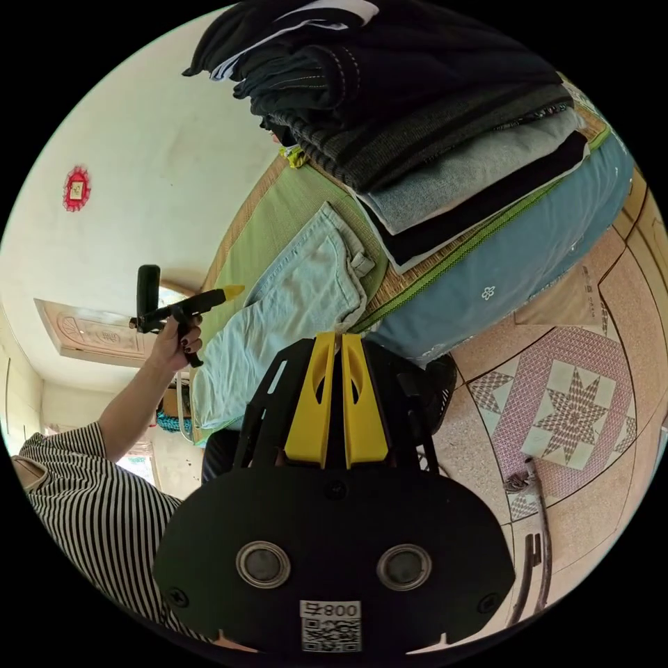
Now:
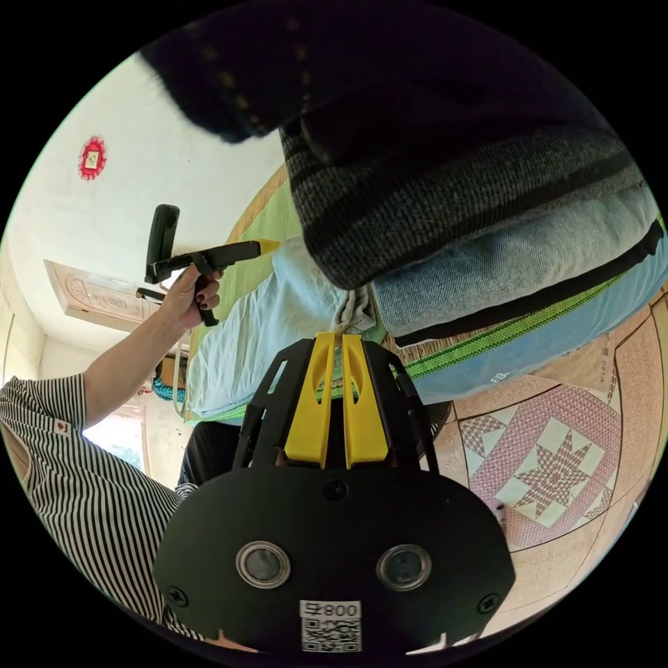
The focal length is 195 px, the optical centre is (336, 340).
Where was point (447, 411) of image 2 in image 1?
[454, 375]
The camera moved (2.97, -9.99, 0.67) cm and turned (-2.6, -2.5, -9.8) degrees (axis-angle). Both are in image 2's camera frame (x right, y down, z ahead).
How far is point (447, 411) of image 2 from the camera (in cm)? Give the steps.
Same point in image 1: (454, 375)
Lens distortion: too large to triangulate
Depth ≈ 71.2 cm
